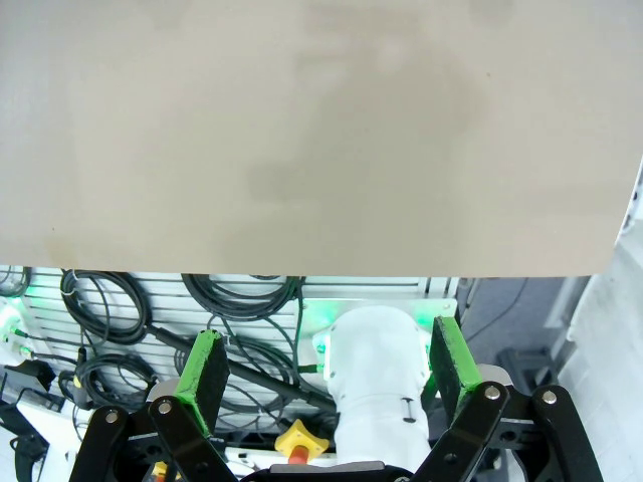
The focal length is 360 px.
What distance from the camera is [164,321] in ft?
1.891

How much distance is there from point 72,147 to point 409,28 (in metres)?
0.295

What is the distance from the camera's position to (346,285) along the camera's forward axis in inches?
20.23

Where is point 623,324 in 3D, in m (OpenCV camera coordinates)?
(1.222, 0.299, 1.095)

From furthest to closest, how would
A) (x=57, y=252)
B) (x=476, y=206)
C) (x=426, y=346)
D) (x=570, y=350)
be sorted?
(x=570, y=350) → (x=426, y=346) → (x=57, y=252) → (x=476, y=206)

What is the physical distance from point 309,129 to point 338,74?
0.045 m

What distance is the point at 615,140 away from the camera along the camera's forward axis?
238 mm

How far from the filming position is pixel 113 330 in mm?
580

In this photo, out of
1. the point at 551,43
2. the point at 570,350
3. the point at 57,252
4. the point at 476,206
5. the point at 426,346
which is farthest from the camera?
the point at 570,350

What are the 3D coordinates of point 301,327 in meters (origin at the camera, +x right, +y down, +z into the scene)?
(-0.032, 0.119, 0.558)

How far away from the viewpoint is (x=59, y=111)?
0.804 feet

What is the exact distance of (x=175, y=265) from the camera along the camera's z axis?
0.328 metres

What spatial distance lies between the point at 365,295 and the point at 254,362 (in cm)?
23.1

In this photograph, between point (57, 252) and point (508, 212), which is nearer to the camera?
point (508, 212)

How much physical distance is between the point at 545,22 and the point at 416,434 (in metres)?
0.420

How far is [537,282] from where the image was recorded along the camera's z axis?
145.2 cm

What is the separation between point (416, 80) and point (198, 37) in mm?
159

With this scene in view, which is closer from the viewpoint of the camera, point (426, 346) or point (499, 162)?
point (499, 162)

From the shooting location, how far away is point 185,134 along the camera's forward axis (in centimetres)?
26.0

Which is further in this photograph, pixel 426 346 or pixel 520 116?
pixel 426 346

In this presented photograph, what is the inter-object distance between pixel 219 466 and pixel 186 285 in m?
0.483

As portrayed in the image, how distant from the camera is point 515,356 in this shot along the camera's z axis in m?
1.650

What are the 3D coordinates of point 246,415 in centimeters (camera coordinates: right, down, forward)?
(-15.8, 34.1, 69.6)
